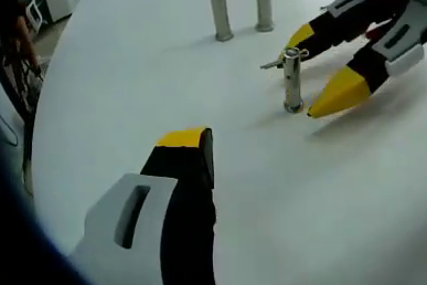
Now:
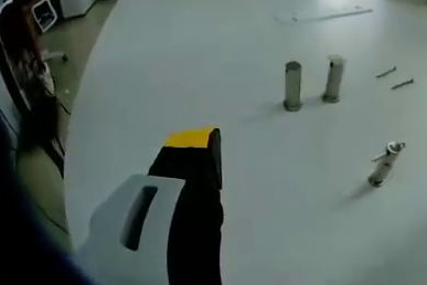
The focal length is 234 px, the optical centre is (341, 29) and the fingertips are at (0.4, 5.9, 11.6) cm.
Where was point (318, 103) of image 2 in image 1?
[250, 32]
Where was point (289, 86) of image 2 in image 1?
[216, 14]
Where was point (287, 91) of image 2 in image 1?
[215, 20]
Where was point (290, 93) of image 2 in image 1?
[218, 21]
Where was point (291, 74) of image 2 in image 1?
[216, 0]
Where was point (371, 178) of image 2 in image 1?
[286, 103]
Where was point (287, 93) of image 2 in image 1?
[216, 22]
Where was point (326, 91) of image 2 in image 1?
[258, 20]
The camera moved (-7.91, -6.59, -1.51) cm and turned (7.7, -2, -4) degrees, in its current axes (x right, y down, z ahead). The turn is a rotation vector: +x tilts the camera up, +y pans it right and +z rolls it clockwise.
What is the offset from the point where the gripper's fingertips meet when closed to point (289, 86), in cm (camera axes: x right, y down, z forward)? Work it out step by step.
In image 1: (216, 14)
Lens distortion: too large to triangulate
Estimated depth ≈ 27.5 cm
Right of the camera ≈ -6.2 cm
Down from the camera ≈ 7.0 cm
From the fingertips = (right, down, depth) − fingertips = (-6.2, 7.0, 27.5) − (0.4, 5.9, 11.6) = (-6.6, 1.1, 15.9) cm
If I closed now, would that point be between the fingertips? no
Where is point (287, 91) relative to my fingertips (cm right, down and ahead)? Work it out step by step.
In image 1: (215, 20)
Lens distortion: too large to triangulate
Estimated depth ≈ 27.9 cm
Right of the camera ≈ -6.7 cm
Down from the camera ≈ 7.7 cm
From the fingertips = (right, down, depth) − fingertips = (-6.7, 7.7, 27.9) − (0.4, 5.9, 11.6) = (-7.1, 1.8, 16.3) cm
If I closed now, would that point be between the fingertips? no
